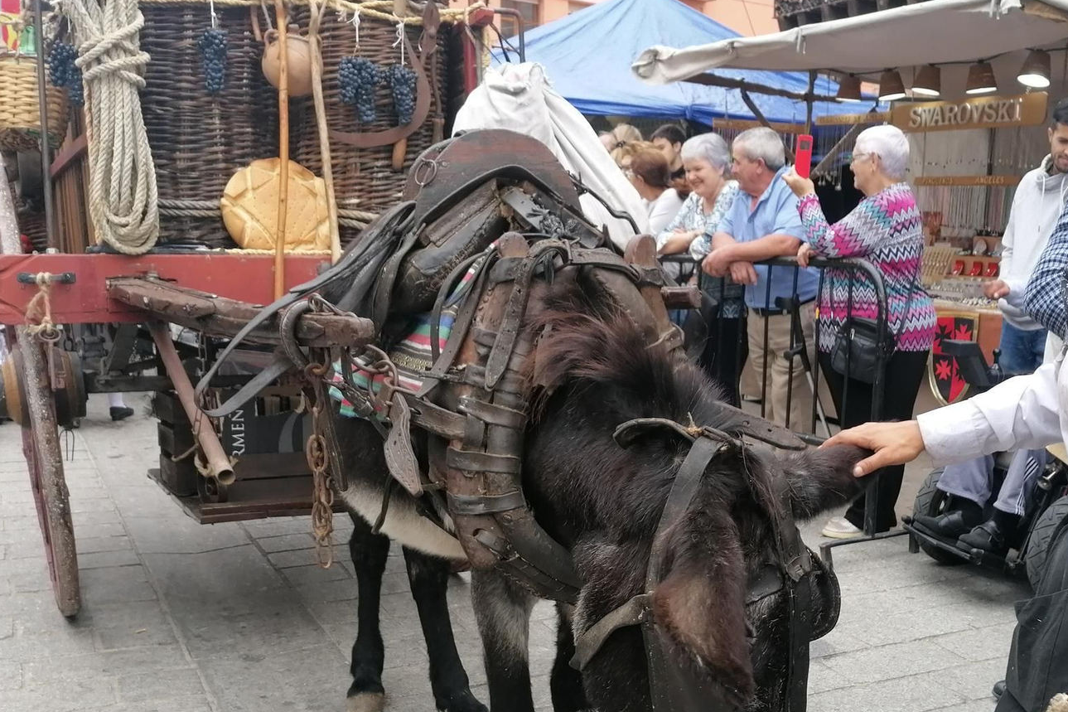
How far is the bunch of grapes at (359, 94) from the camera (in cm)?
410.5
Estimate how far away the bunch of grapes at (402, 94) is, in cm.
422.3
